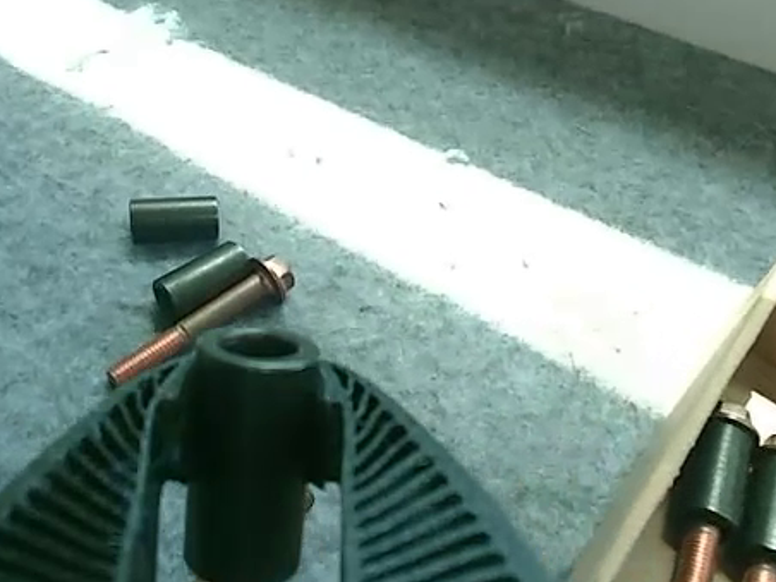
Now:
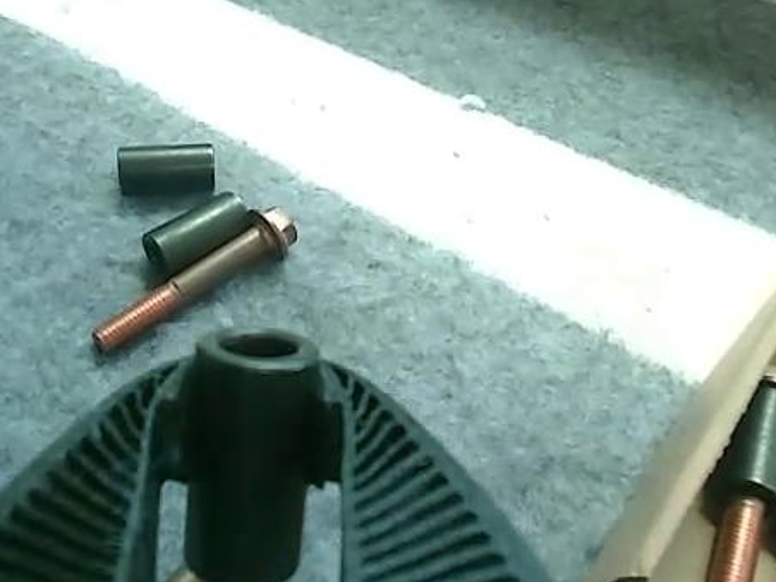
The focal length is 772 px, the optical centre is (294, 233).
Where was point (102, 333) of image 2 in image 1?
[115, 372]
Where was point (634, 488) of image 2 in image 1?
[602, 515]
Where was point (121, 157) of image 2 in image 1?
[132, 208]
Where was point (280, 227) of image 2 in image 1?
[279, 274]
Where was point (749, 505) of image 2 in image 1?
[705, 531]
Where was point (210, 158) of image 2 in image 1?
[214, 210]
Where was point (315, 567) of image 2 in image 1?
out of view
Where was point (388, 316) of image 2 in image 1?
[378, 356]
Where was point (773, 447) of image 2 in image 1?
[727, 478]
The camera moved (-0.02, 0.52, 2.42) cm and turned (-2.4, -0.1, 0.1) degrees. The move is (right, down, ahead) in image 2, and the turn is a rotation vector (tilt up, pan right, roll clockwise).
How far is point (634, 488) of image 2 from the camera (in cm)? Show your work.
In image 1: (602, 515)
Lens distortion: small
Corrected for the turn = (602, 515) rotated by (2.4, 0.1, -0.1) degrees = (600, 479)
Shift in x = 600 − 634 = -34 px
Pixels from centre = 600 − 294 = 306 px
Depth = (focal length × move right − pixels from centre × move ahead) ÷ shift = (772 × (-0.02) − 306 × 2.42) ÷ (-34) = (-15.44 − 740.52) ÷ (-34) = -755.96 ÷ (-34) = 22.2 cm
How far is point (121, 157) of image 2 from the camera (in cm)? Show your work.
In image 1: (132, 208)
Lens distortion: small
Corrected for the turn = (132, 208) rotated by (2.4, 0.1, -0.1) degrees = (133, 176)
Shift in y = 176 − 157 = 19 px
Pixels from centre = 176 − 233 = -57 px
Depth = (focal length × move down − pixels from centre × move ahead) ÷ shift = (772 × 0.52 − (-57) × 2.42) ÷ 19 = (401.44 − (-137.94)) ÷ 19 = 539.38 ÷ 19 = 28.4 cm
